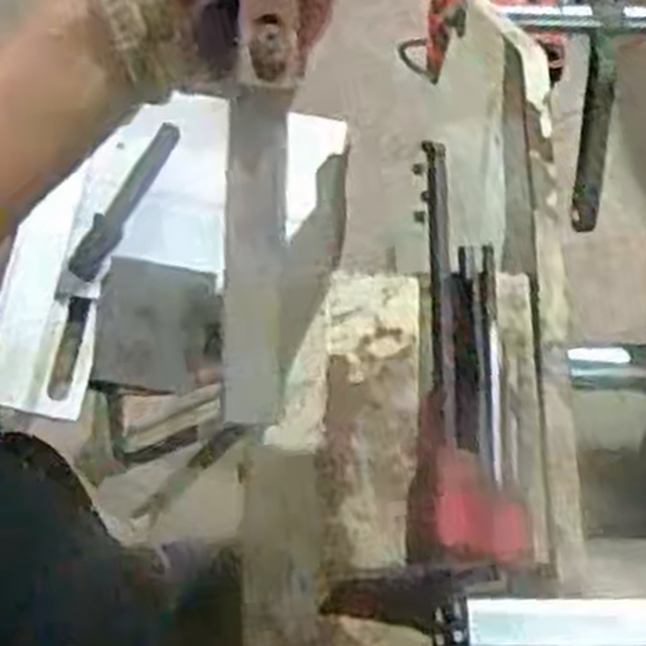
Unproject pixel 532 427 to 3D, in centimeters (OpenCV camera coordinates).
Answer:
(9.9, 4.9, 51.3)

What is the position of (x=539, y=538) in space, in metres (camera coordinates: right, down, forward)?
(0.096, 0.095, 0.481)

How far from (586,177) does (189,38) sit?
43.4 cm

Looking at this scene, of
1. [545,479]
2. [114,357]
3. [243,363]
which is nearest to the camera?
[243,363]

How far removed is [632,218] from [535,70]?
115.8 cm

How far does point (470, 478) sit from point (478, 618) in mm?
140

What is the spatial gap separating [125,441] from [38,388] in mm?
432

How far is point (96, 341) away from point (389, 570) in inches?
23.13

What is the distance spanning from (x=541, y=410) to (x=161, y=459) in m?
1.052

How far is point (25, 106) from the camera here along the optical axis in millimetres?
459

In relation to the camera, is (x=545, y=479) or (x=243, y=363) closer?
(x=243, y=363)

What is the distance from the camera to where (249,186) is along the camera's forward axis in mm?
472

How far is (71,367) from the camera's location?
99.6 cm

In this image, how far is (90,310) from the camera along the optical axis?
3.324ft

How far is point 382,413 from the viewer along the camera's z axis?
1.677ft

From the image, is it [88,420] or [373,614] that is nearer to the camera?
[373,614]

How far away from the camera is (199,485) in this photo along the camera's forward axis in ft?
4.941

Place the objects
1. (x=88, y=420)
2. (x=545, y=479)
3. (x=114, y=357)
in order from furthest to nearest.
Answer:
1. (x=88, y=420)
2. (x=114, y=357)
3. (x=545, y=479)

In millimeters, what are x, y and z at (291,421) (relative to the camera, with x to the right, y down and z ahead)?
(-16, 48, 525)

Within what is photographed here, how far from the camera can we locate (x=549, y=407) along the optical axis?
20.50 inches

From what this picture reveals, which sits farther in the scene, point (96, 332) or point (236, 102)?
point (96, 332)

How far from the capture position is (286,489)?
0.514 m

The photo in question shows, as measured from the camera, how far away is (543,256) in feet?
1.803
